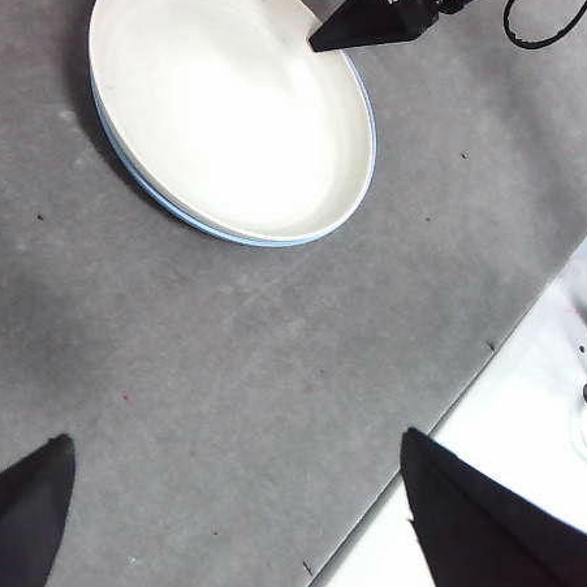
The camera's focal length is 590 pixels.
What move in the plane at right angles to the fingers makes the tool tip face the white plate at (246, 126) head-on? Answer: right: 0.3 cm, then up: 4.5 cm
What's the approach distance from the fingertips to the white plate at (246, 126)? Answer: 31.5 cm
